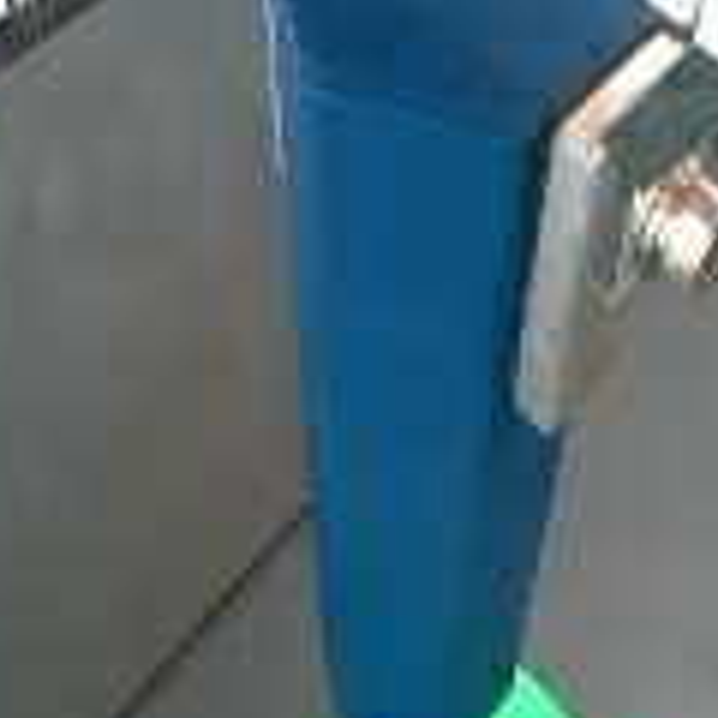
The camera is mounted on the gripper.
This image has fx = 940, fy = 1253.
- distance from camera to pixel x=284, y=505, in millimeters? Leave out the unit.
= 476
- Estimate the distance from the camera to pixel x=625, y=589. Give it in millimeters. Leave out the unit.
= 456
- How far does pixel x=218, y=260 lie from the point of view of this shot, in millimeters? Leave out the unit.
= 460
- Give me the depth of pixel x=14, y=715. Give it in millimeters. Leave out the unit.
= 403
